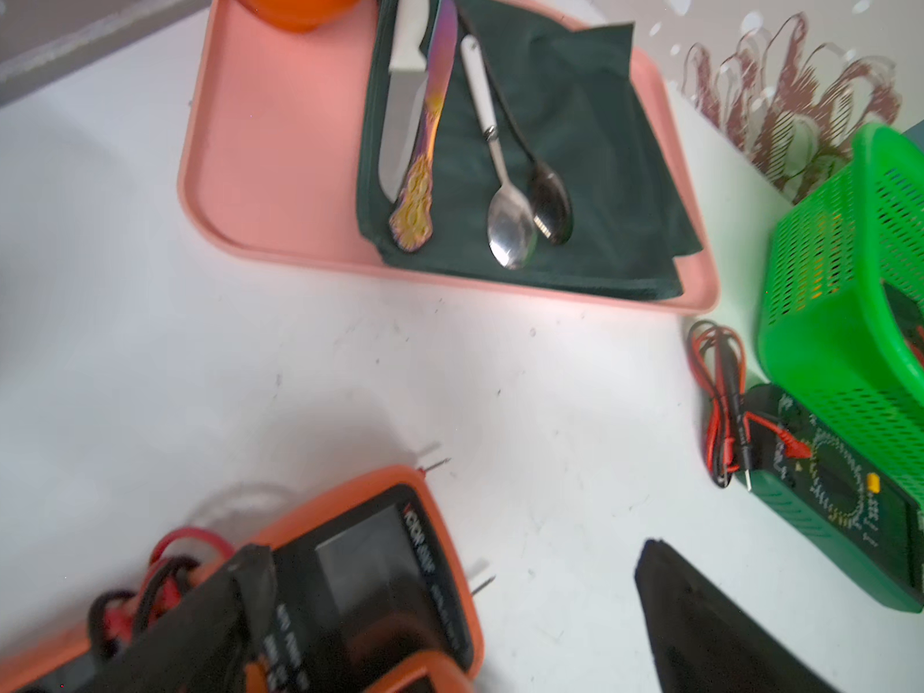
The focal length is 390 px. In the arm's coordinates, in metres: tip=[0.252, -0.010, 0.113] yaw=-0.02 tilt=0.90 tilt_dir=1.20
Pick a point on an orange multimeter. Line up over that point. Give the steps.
Orange multimeter: at (383, 563)
Where the gripper would land: (395, 535)
Offset right in the picture ≈ -0.005 m
Offset up in the picture ≈ -0.008 m
Picture right, in the arm's axes = (cos(yaw), sin(yaw)) = (cos(-0.02), sin(-0.02)) = (1.000, -0.020)
Picture up, in the arm's axes = (-sin(yaw), cos(yaw)) = (0.020, 1.000)
Move = offset right · picture right + offset up · picture up = -0.005 · (1.000, -0.020) + (-0.008) · (0.020, 1.000) = (-0.005, -0.008) m
New position = tip + move = (0.252, -0.010) + (-0.005, -0.008) = (0.247, -0.018) m
Length of the move = √((-0.005)² + (-0.008)²) = 0.009 m
Already lined up (within 0.02 m)? 0.009 < 0.02, so yes
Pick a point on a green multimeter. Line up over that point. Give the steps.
Green multimeter: at (833, 510)
Where the gripper would land: (395, 535)
Offset right in the picture ≈ 0.313 m
Offset up in the picture ≈ 0.001 m
Picture right, in the arm's axes = (cos(yaw), sin(yaw)) = (cos(-0.02), sin(-0.02)) = (1.000, -0.020)
Picture up, in the arm's axes = (-sin(yaw), cos(yaw)) = (0.020, 1.000)
Move = offset right · picture right + offset up · picture up = 0.313 · (1.000, -0.020) + 0.001 · (0.020, 1.000) = (0.313, -0.005) m
New position = tip + move = (0.252, -0.010) + (0.313, -0.005) = (0.565, -0.015) m
Length of the move = √(0.313² + (-0.005)²) = 0.313 m
Already lined up (within 0.02 m)? 0.313 ≥ 0.02, so no
